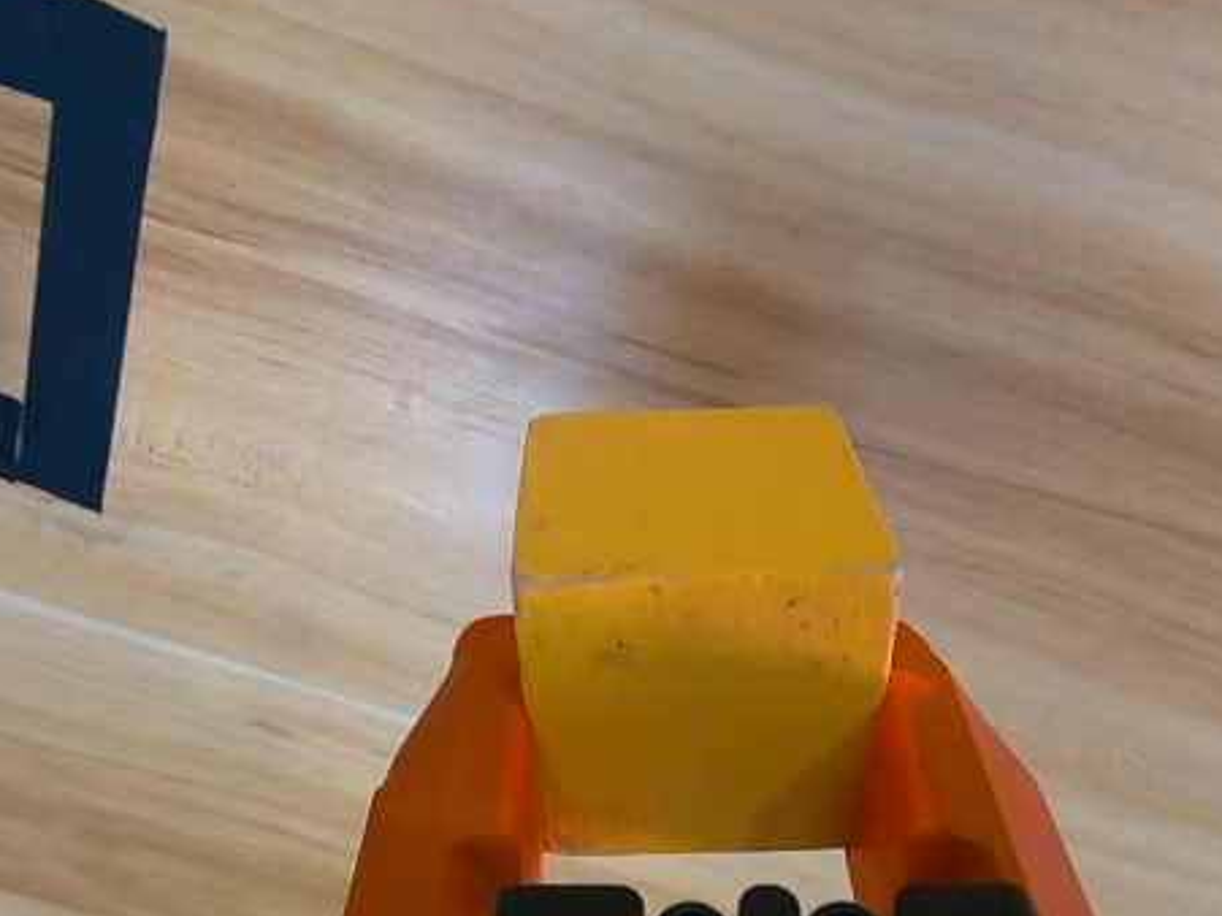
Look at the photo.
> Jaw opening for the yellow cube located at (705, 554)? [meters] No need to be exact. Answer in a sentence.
To grasp the yellow cube located at (705, 554), the gripper must open about 0.04 m.
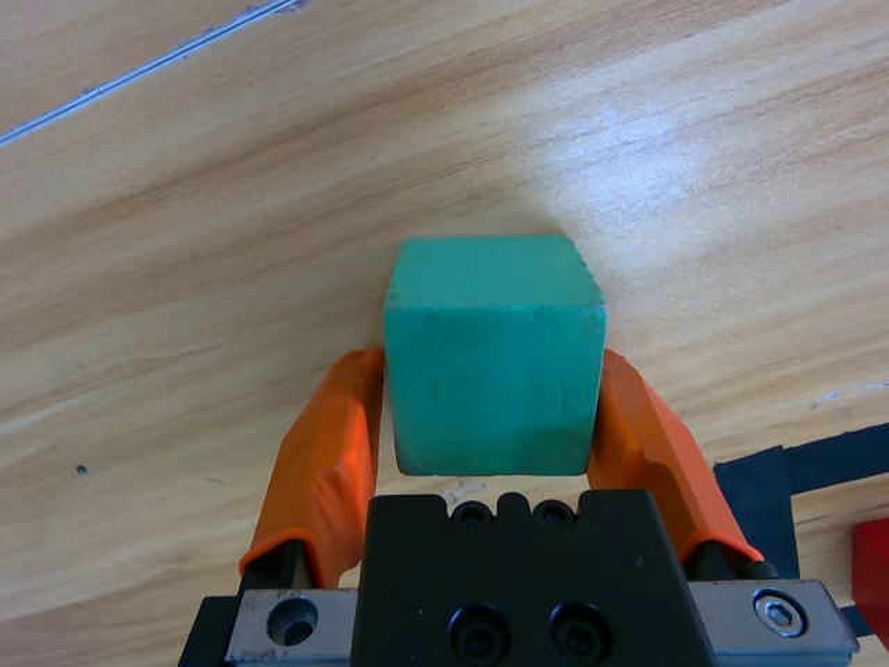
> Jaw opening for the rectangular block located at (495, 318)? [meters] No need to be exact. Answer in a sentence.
To grasp the rectangular block located at (495, 318), the gripper must open about 0.04 m.
